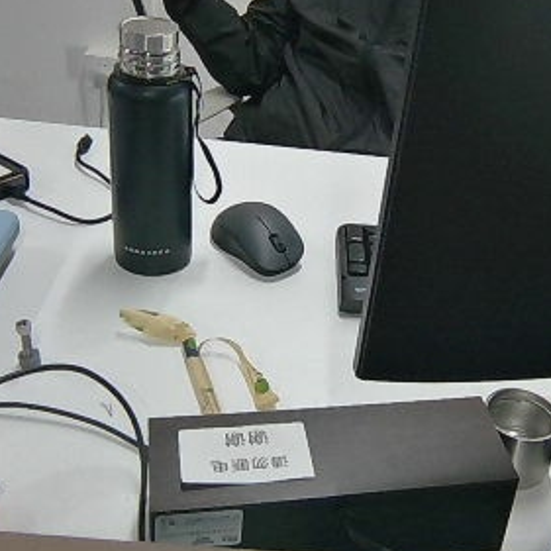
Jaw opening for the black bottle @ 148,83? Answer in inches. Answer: I'd put it at 2.6 inches.
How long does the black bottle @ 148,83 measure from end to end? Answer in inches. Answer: It's about 9.0 inches long.
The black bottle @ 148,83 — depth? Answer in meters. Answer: 0.746 meters, roughly.
